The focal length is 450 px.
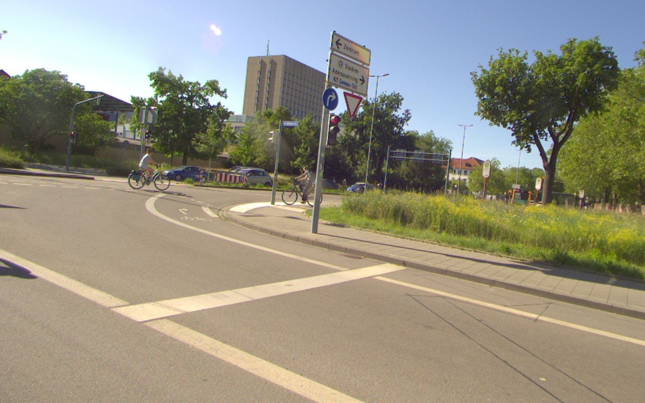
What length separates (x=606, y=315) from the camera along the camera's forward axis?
6.99 m

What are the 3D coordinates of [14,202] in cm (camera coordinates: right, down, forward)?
(-805, 0, 1262)

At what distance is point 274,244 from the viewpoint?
34.8 feet

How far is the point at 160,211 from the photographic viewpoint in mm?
14561

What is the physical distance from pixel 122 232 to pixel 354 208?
8.46m

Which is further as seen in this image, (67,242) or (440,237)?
(440,237)

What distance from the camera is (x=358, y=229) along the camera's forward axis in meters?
13.8

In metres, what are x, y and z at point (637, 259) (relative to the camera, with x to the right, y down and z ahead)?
(8.09, 1.44, 10.79)

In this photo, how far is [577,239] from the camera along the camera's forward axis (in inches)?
463

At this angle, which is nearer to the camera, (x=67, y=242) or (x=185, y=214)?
(x=67, y=242)

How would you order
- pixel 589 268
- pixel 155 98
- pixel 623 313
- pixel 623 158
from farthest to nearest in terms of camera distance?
1. pixel 155 98
2. pixel 623 158
3. pixel 589 268
4. pixel 623 313

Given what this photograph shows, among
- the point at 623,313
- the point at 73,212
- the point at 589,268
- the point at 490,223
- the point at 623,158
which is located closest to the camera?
the point at 623,313

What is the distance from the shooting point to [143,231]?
10456mm

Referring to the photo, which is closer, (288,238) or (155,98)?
(288,238)

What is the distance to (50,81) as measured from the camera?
42.2m

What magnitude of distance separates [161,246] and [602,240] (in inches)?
426

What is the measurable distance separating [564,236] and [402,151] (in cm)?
6165

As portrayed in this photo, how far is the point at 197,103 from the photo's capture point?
56960mm

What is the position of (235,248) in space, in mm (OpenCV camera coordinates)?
(-1748, 921, 9336)

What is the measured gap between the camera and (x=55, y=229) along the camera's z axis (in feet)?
30.5

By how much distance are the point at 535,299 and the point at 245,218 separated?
30.6 feet

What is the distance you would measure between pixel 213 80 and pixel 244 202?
40.7 m

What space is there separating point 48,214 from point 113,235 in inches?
113
